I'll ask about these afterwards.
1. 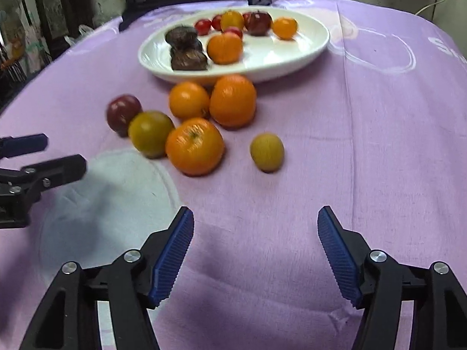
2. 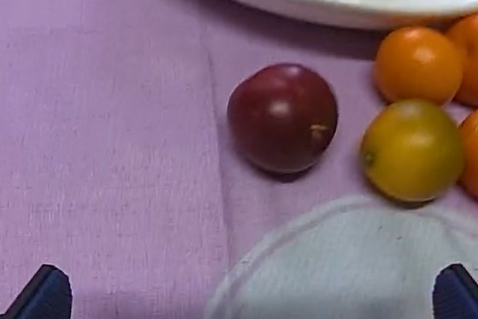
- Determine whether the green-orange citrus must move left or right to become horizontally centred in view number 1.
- Right
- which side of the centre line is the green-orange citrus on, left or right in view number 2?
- Right
